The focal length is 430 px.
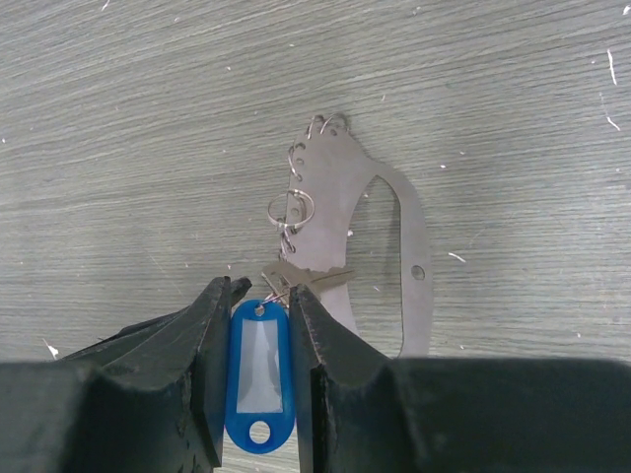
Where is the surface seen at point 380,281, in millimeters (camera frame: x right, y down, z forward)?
(38, 27, 259)

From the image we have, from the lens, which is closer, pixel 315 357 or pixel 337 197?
pixel 315 357

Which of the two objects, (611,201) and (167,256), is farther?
(167,256)

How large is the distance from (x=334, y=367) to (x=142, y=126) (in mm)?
274

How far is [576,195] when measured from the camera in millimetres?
226

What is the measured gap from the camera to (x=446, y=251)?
0.810 feet

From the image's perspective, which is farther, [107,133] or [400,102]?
[107,133]

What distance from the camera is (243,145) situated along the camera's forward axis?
0.276m

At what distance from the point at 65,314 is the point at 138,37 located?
0.755 ft

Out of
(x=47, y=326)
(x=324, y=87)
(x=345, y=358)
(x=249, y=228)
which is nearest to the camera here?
(x=345, y=358)

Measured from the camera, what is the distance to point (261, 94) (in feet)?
0.881

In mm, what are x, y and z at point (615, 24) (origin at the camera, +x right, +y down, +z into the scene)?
(139, -99, 214)

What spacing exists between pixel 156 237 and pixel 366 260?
154mm

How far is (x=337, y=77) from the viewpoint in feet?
0.833

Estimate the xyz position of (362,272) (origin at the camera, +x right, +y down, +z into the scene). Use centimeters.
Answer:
(2.7, 2.2, 26.1)

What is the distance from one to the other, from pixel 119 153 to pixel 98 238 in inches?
2.78

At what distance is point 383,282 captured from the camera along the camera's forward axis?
0.848 ft

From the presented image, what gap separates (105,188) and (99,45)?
10.6cm

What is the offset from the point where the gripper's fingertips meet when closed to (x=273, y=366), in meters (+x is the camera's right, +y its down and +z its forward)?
(0.007, 0.018, -0.023)

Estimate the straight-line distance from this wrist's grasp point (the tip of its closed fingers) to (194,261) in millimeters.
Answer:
163

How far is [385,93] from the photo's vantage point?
247mm

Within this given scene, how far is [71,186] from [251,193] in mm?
161

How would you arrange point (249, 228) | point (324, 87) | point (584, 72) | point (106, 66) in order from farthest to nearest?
point (106, 66)
point (249, 228)
point (324, 87)
point (584, 72)

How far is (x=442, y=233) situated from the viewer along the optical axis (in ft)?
0.808

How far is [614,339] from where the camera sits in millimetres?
228

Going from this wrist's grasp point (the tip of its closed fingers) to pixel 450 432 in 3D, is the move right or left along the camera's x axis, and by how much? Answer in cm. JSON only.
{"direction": "right", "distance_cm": 2.9}

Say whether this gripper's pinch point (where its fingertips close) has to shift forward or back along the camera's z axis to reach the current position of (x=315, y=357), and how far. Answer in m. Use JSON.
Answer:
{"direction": "back", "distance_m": 0.063}
